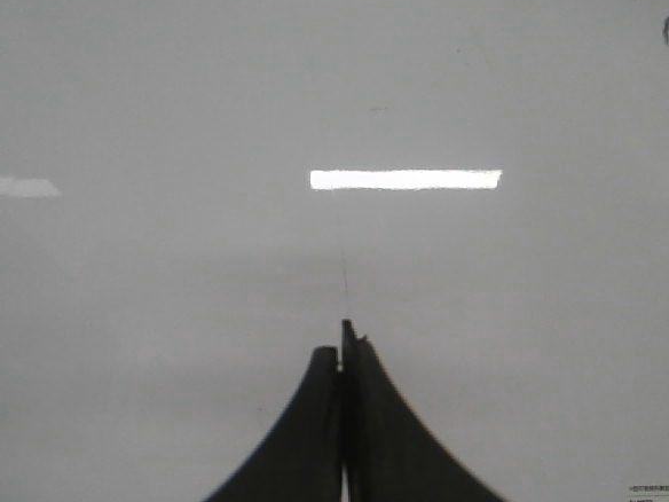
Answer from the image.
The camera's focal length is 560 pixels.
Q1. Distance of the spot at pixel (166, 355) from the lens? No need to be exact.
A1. 320mm

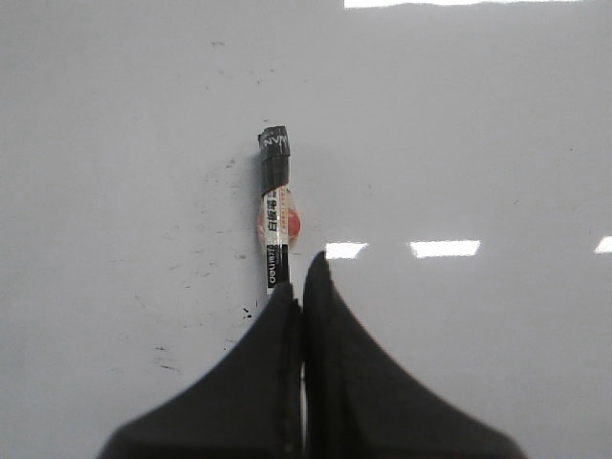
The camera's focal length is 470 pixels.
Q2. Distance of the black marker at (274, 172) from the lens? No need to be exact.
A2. 312mm

